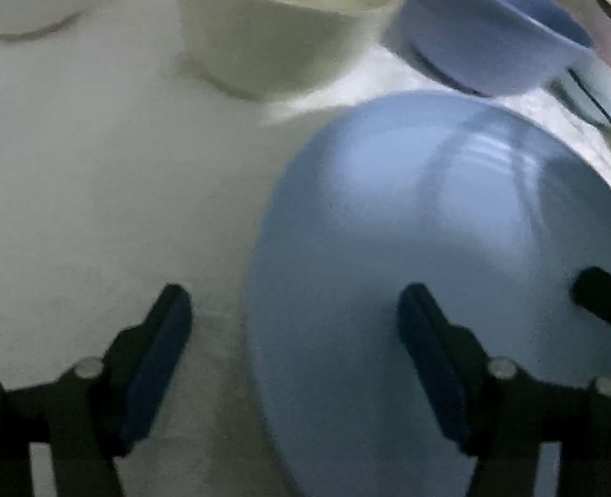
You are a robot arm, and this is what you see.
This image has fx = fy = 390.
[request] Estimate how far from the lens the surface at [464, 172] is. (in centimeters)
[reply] 16.3 cm
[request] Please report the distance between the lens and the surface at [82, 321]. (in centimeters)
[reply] 11.1 cm
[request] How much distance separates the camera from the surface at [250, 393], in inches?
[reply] 4.6 in
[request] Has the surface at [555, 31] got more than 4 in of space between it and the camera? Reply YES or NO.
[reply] YES
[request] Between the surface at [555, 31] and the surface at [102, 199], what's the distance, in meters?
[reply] 0.335 m
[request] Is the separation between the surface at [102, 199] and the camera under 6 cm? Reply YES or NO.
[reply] NO
